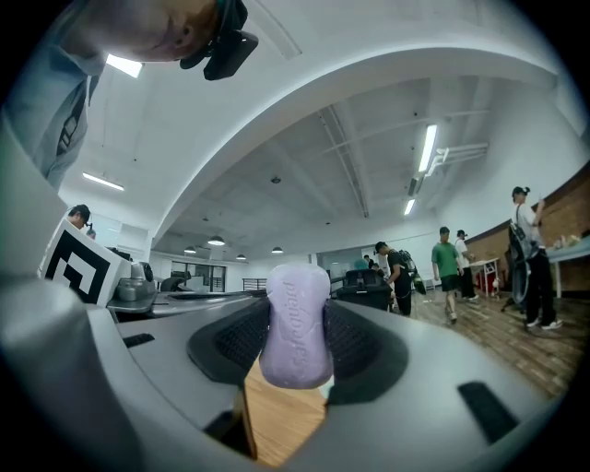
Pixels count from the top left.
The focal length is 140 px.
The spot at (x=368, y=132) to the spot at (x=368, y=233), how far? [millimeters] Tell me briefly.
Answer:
distance from the spot at (x=368, y=132) to the spot at (x=368, y=233) is roughly 4111 mm
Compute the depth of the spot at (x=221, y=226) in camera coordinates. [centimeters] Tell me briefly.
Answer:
In camera coordinates, the spot at (x=221, y=226) has a depth of 595.6 cm.
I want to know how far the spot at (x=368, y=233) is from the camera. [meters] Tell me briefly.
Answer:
From where the picture was taken, the spot at (x=368, y=233) is about 5.342 m away.
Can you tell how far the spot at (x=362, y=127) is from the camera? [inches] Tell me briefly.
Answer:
Seen from the camera, the spot at (x=362, y=127) lies at a depth of 77.9 in.
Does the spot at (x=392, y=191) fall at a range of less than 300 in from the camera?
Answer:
Yes
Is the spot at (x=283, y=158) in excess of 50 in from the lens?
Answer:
Yes
